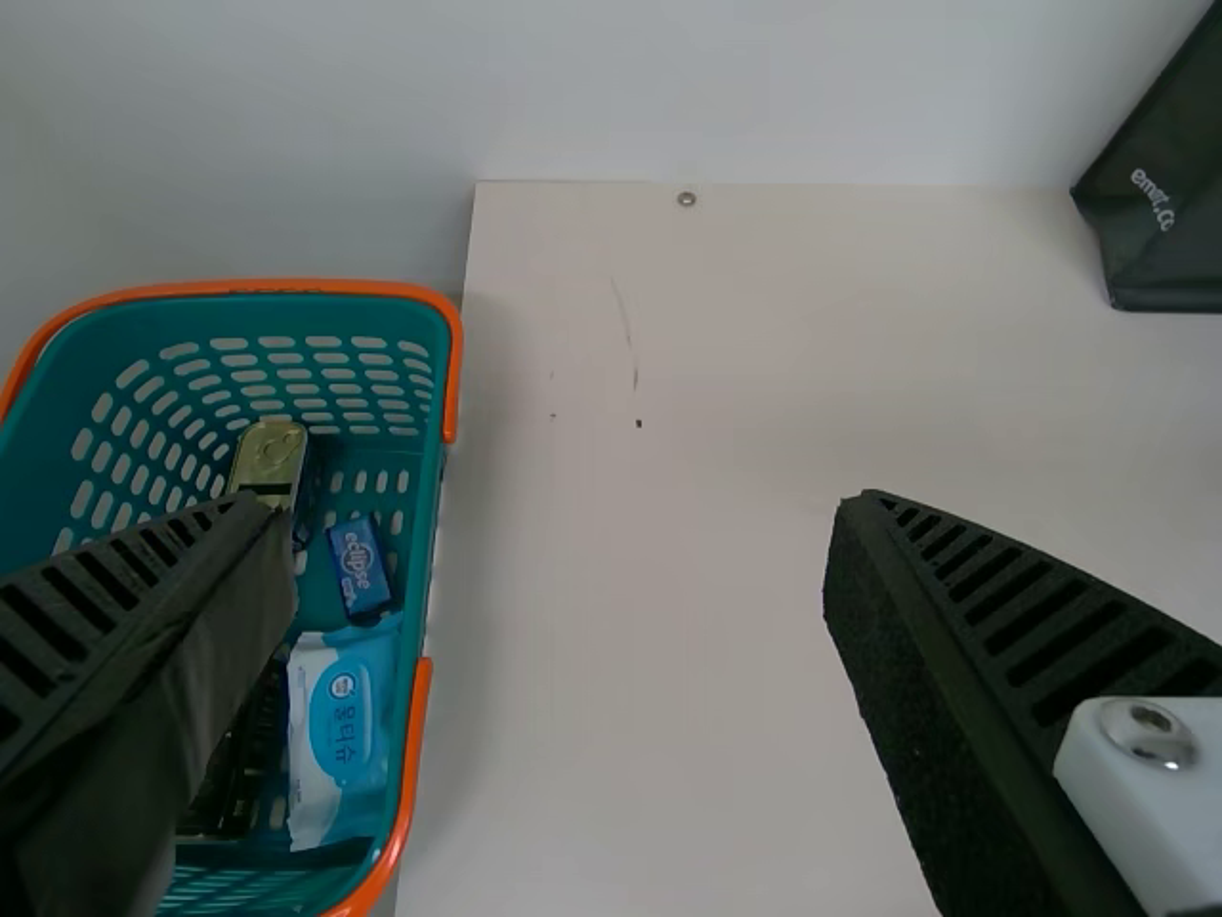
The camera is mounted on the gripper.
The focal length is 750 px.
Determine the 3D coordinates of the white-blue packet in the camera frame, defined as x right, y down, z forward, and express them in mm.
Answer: (-177, 190, 485)
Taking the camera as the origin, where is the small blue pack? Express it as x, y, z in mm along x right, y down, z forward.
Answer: (-191, 95, 570)
